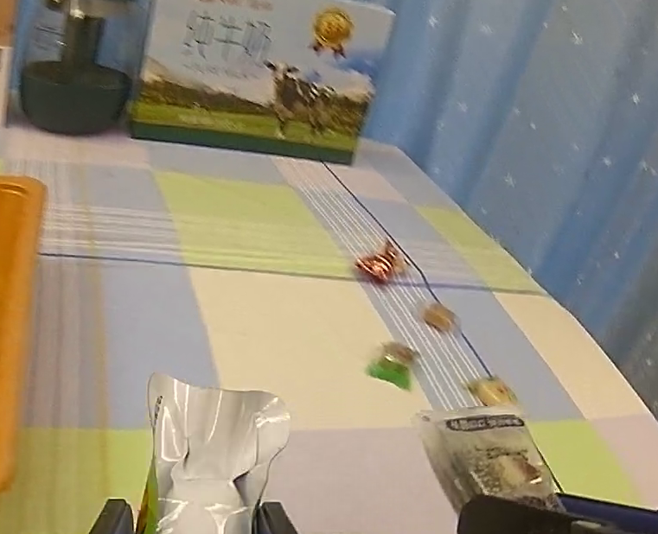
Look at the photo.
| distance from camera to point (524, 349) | 54.4 centimetres |
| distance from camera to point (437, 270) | 61.5 centimetres |
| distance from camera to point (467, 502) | 19.3 centimetres |
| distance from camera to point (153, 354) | 38.6 centimetres |
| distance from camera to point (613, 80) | 96.0 centimetres |
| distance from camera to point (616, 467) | 43.9 centimetres |
